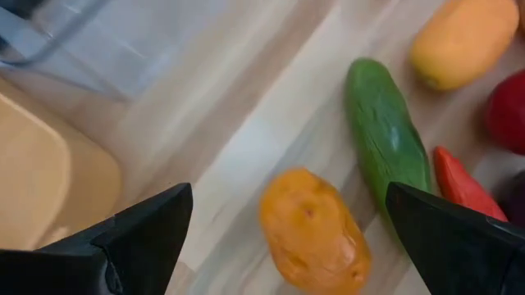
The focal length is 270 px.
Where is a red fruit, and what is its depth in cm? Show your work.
Pixel: (505, 111)
Edges: (505, 79), (505, 147)
Size in the image = 147 - 79 = 68 px
Real size ≈ 4.8 cm
Distance from the camera = focal length × real size / size in the image = 270 × 4.8 / 68 = 19.1 cm
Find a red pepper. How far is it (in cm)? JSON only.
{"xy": [463, 192], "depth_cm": 19.3}
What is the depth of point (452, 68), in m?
0.18
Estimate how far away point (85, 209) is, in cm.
17.7
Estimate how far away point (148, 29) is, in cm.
24.1
